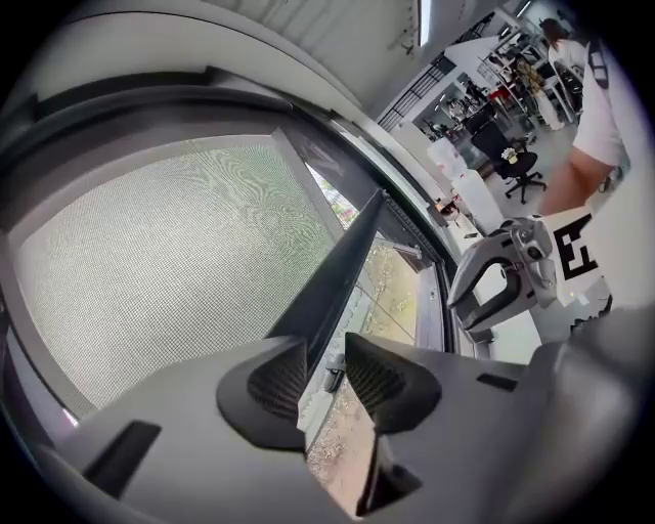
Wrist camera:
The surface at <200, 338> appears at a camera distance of 21.3 cm.
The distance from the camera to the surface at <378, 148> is 170.9 cm.
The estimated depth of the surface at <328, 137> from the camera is 43.5 cm.
